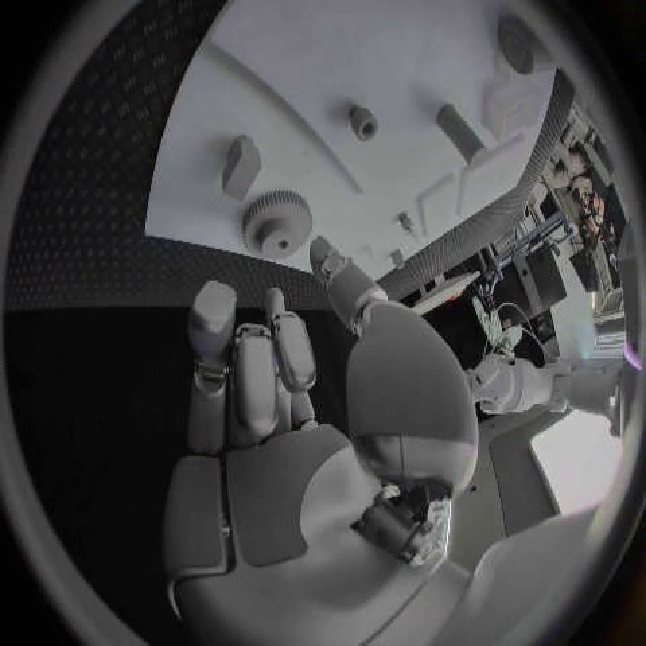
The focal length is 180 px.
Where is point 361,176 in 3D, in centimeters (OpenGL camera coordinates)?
(3.3, 8.9, -11.9)

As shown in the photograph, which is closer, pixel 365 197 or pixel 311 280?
pixel 365 197

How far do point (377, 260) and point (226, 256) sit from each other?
0.780 ft

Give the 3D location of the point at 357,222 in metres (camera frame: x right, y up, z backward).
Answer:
(0.044, 0.090, -0.189)

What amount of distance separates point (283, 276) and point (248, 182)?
0.16m

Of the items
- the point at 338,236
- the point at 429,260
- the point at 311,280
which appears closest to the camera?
the point at 338,236

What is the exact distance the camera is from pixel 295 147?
9.4 centimetres

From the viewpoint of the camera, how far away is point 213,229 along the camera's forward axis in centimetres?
12.5

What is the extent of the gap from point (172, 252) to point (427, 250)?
43.7 centimetres

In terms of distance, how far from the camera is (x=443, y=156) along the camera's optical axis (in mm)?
121

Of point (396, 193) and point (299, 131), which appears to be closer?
point (299, 131)

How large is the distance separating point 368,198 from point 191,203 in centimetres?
15.2

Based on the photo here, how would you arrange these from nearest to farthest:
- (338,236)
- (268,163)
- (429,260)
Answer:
(268,163) < (338,236) < (429,260)

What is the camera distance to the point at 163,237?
0.10m

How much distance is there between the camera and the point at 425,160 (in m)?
0.12

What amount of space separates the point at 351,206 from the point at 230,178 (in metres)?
0.12

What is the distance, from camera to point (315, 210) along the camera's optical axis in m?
0.15

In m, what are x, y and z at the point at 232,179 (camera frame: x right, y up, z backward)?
(-0.043, 0.057, -0.074)

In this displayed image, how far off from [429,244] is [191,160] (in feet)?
1.30

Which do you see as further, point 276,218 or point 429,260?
point 429,260

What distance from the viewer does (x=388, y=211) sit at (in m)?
0.19

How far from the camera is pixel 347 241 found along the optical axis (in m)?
0.22

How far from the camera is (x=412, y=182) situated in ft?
0.49
